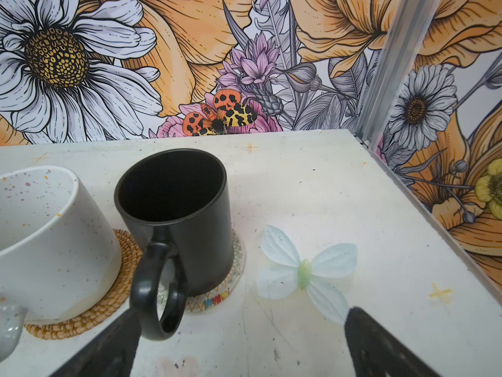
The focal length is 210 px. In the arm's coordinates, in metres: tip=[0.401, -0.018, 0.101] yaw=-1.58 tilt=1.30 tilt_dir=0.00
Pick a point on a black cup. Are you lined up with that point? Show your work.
Black cup: pixel (166, 223)
Where the gripper would land if lowered straight down: (245, 371)
Error right in the image ≈ -0.044 m
Error up in the image ≈ 0.050 m
Image right, in the arm's axes = (cos(yaw), sin(yaw)) = (cos(-1.58), sin(-1.58)) = (-0.009, -1.000)
Image up, in the arm's axes = (-sin(yaw), cos(yaw)) = (1.000, -0.009)
Move = error right × image right + error up × image up = -0.044 × (-0.009, -1.000) + 0.050 × (1.000, -0.009) = (0.050, 0.044) m
Goal = tip + move = (0.401, -0.018) + (0.050, 0.044) = (0.451, 0.026) m
Length of the move = √(0.050² + 0.044²) = 0.067 m
Lined up (within 0.02 m)? 0.067 ≥ 0.02, so no
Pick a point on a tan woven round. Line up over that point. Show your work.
Tan woven round: pixel (78, 325)
Where the gripper would land if lowered straight down: (245, 371)
Error right in the image ≈ -0.142 m
Error up in the image ≈ 0.031 m
Image right, in the arm's axes = (cos(yaw), sin(yaw)) = (cos(-1.58), sin(-1.58)) = (-0.009, -1.000)
Image up, in the arm's axes = (-sin(yaw), cos(yaw)) = (1.000, -0.009)
Move = error right × image right + error up × image up = -0.142 × (-0.009, -1.000) + 0.031 × (1.000, -0.009) = (0.032, 0.142) m
Goal = tip + move = (0.401, -0.018) + (0.032, 0.142) = (0.433, 0.124) m
Length of the move = √(0.032² + 0.142²) = 0.146 m
Lined up before the move (within 0.02 m)? 0.146 ≥ 0.02, so no
